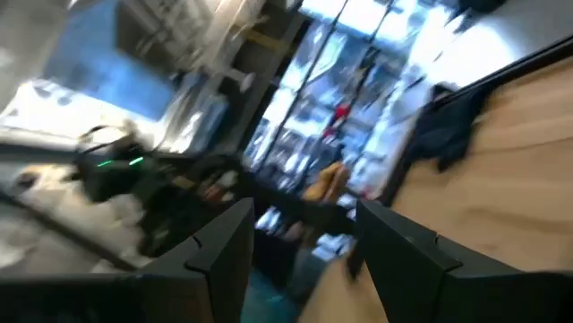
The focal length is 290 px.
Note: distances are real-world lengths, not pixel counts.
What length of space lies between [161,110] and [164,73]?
1.403 ft

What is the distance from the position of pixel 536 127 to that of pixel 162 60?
3.48 metres

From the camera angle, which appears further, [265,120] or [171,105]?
[265,120]

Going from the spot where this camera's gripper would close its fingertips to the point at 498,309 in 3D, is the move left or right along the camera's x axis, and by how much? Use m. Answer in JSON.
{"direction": "right", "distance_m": 0.023}

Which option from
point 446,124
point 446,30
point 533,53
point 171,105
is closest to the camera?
point 533,53

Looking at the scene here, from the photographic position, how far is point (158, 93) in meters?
3.00

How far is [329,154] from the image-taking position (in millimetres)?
4819

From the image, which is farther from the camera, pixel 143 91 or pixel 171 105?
pixel 171 105

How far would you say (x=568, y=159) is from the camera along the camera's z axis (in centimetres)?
31.3

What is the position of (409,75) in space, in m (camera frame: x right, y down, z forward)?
(1.983, -1.342, 4.612)

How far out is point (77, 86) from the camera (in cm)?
208.0

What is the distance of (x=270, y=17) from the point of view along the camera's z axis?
4.79 metres

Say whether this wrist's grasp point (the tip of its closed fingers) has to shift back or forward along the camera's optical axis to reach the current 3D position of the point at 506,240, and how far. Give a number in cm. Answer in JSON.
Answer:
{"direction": "forward", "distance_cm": 22.9}

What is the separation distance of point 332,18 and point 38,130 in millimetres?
4216

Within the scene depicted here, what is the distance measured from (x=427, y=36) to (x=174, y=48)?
3.77 m

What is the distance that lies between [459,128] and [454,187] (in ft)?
0.39

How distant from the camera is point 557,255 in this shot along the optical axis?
10.73 inches

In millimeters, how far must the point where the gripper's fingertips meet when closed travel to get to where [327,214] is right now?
641

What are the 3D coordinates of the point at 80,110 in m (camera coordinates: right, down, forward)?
(-1.556, -0.376, 2.195)

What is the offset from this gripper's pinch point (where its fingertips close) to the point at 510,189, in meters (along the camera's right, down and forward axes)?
(0.279, 0.019, 0.260)

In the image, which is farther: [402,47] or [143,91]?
[402,47]

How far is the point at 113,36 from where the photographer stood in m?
2.16

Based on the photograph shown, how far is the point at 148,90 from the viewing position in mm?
2842

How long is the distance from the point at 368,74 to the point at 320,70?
2.517 feet

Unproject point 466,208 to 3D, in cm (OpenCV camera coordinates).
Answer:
(27.4, 7.3, 43.8)

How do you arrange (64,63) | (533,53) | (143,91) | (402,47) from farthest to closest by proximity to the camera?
(402,47) > (143,91) > (64,63) > (533,53)

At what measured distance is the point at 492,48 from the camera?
2732 mm
